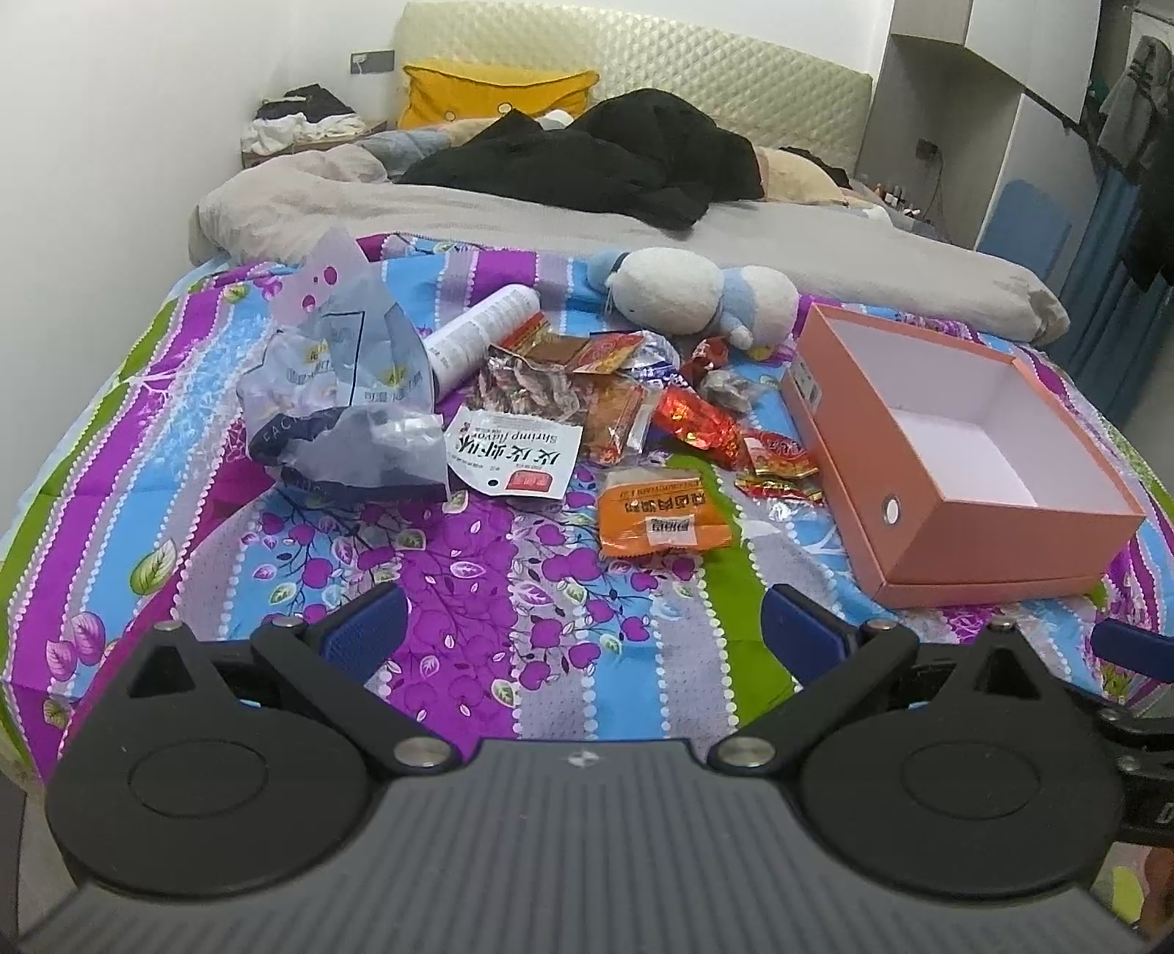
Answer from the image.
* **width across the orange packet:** 0.088 m
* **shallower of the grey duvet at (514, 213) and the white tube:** The white tube
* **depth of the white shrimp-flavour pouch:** 0.455 m
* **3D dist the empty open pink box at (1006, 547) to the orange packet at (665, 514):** 0.286 m
